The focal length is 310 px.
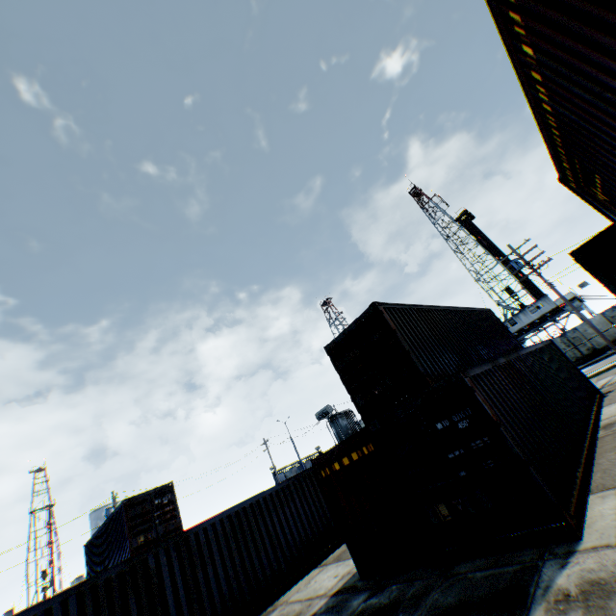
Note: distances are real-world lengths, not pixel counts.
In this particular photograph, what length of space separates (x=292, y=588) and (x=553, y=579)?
890 centimetres

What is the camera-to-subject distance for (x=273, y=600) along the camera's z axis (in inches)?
386

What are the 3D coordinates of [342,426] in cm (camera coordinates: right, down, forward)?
(316, 1100, 2850)

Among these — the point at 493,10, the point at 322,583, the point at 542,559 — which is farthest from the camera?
the point at 322,583

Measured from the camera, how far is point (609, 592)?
3619 mm

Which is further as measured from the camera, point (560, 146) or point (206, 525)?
point (206, 525)

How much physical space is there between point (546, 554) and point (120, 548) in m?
20.2

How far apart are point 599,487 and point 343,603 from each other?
19.6ft

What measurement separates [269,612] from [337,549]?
372 cm

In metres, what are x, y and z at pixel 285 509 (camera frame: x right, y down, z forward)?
(-0.87, 7.73, 11.81)

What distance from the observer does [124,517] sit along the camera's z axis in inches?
628

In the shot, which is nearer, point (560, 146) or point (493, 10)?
point (493, 10)

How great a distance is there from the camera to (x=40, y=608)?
715 cm

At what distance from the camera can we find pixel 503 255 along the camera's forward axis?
4628 centimetres

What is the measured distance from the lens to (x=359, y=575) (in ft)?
25.6

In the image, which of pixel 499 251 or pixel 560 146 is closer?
pixel 560 146

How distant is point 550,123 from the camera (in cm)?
528

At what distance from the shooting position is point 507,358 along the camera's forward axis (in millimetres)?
8812

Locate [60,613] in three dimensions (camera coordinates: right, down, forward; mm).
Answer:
(-5850, 7213, 7270)

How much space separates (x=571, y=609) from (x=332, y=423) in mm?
26153

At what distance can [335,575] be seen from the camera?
30.1ft

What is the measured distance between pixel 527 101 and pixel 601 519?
7.01 metres

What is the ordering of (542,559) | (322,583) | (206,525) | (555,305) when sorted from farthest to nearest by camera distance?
(555,305) > (206,525) > (322,583) > (542,559)
